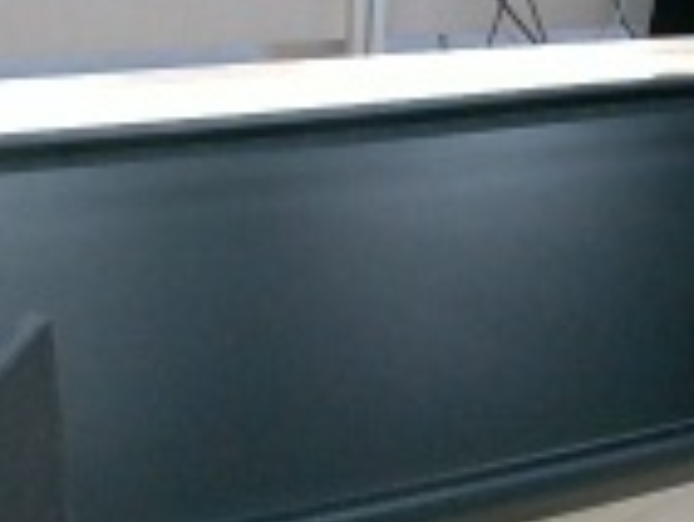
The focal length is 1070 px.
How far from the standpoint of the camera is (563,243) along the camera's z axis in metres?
0.34

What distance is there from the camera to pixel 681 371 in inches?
10.90

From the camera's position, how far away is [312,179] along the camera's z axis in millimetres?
387

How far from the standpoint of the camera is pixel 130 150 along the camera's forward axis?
0.41 meters

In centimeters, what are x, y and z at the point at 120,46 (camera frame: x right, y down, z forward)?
(-28.8, -27.3, 139.1)

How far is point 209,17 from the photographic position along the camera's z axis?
142.1cm

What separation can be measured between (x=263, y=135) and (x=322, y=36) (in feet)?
3.62

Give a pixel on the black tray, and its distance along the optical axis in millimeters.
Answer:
[470, 307], 302 millimeters

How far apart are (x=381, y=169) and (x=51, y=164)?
0.391 ft

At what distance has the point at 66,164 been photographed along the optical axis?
0.39 m

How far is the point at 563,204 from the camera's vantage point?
37.8cm

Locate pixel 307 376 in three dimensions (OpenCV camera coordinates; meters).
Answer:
(-0.010, 0.029, 0.267)

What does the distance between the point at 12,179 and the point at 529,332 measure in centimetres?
19.3

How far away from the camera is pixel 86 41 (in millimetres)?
1372
